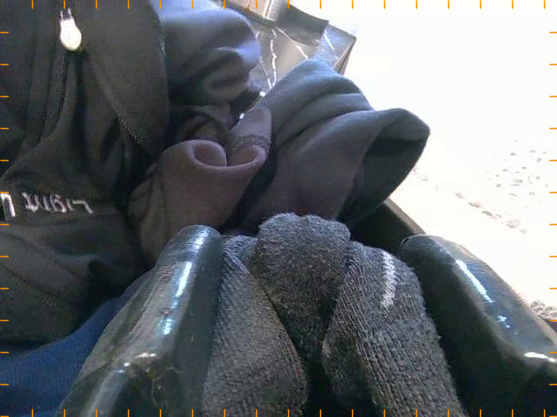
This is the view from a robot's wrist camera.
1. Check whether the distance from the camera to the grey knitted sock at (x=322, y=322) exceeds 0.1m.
no
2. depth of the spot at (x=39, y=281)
That's 0.115m.
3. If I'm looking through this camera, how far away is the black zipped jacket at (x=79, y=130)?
0.129m from the camera.
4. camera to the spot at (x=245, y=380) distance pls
Roughly 0.067m.
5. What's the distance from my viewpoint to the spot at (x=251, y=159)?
0.149m, roughly.
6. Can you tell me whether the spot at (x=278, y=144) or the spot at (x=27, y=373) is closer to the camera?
Closer: the spot at (x=27, y=373)
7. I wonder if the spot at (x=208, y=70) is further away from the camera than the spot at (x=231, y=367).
yes
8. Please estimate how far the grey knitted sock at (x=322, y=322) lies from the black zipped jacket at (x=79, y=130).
Estimated: 0.113m.
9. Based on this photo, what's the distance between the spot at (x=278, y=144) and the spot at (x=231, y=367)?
The distance is about 0.116m.
